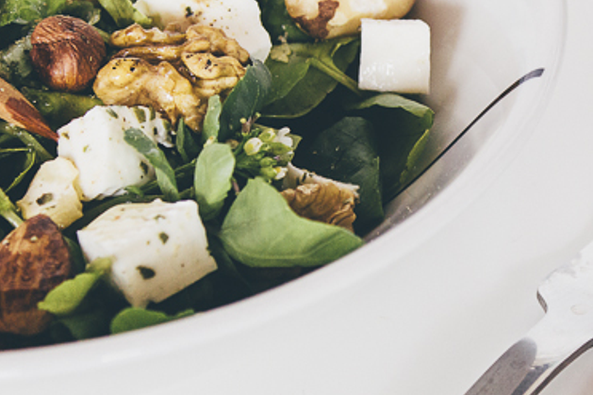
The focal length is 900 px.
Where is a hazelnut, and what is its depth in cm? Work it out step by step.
Position in the image: (67, 52)
Endpoints: (39, 23), (92, 80)
Span in the image = sqrt((92 - 39)^2 + (80 - 23)^2) = 78 px
Real span: about 1.6 cm
Distance = focal length * real span / span in the image = 900 * 1.6 / 78 = 18.5 cm
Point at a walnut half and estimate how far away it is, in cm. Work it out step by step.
Position in the image: (171, 70)
Endpoints: (95, 78), (249, 60)
Span in the image = sqrt((249 - 95)^2 + (78 - 60)^2) = 155 px
Real span: about 3.1 cm
Distance = focal length * real span / span in the image = 900 * 3.1 / 155 = 18.0 cm
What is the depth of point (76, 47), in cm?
17.7
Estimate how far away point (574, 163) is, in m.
0.204
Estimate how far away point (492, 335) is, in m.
0.171
